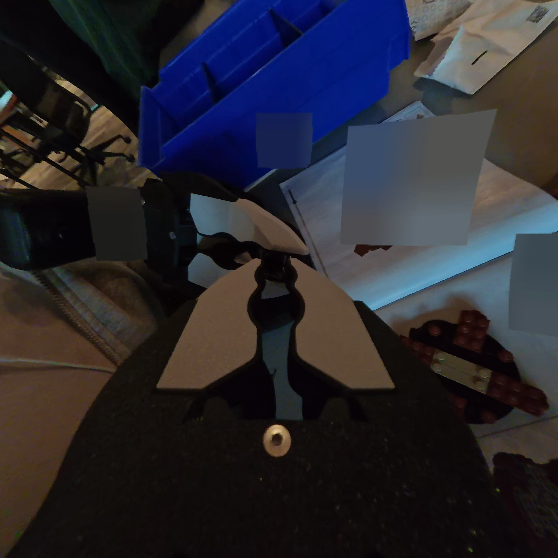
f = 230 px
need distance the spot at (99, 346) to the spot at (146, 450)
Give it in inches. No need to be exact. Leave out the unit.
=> 7
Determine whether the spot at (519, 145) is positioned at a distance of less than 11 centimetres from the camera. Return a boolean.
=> false
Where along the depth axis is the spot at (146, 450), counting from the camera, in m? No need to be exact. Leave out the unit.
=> 0.05
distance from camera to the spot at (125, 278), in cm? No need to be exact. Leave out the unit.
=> 23
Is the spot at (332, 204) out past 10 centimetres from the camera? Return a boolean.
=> true
